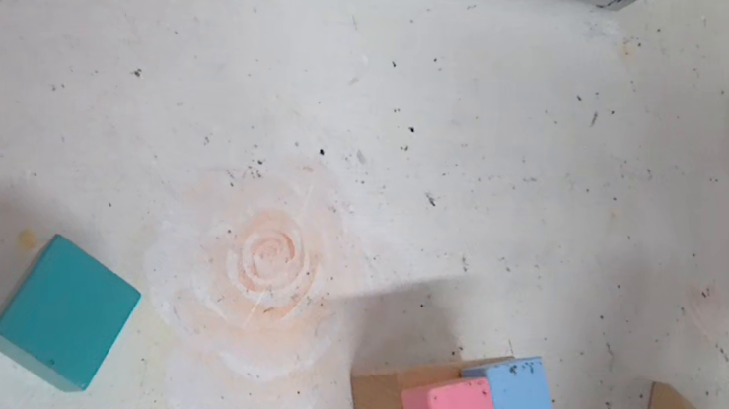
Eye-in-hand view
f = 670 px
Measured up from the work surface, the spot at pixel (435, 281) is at 0.0 centimetres.
